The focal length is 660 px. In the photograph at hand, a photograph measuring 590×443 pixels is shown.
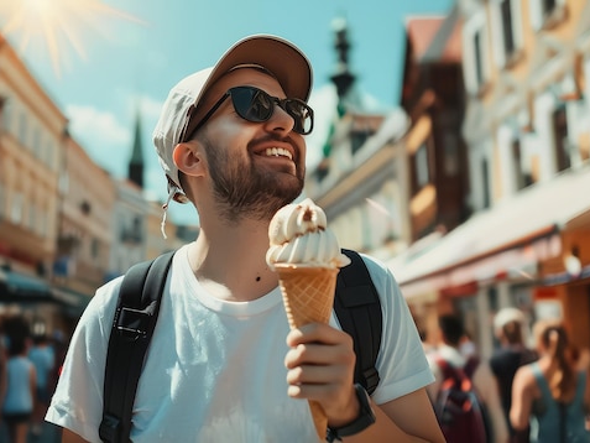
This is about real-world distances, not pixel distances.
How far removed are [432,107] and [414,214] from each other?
4554 millimetres

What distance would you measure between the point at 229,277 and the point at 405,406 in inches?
21.0

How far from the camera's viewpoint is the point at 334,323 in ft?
5.17

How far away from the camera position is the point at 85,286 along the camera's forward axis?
4162 centimetres

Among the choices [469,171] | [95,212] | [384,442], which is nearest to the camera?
[384,442]

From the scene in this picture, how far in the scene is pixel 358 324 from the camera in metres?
1.55

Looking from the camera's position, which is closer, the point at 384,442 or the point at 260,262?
the point at 384,442

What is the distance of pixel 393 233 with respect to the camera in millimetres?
24647

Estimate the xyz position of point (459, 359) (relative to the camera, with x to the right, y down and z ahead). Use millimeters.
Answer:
(1381, 1159, 5619)

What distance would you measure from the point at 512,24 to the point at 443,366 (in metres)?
10.9

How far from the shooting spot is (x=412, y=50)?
21.1 metres

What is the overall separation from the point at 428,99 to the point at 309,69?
17773mm

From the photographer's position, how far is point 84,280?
4152 cm

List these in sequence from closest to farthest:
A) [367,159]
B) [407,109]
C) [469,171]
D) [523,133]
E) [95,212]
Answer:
[523,133]
[469,171]
[407,109]
[367,159]
[95,212]

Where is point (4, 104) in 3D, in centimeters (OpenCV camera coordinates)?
(-1065, -428, 2408)

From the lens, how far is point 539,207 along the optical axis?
1017 centimetres

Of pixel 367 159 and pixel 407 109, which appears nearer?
pixel 407 109

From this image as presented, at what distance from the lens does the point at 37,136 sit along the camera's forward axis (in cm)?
3082

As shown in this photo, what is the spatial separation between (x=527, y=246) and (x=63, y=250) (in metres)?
32.3

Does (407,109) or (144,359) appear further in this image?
(407,109)

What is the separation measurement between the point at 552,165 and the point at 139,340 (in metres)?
12.1

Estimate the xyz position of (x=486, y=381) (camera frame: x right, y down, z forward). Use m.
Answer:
(1.61, 1.34, 5.61)

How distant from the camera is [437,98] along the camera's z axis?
1831cm
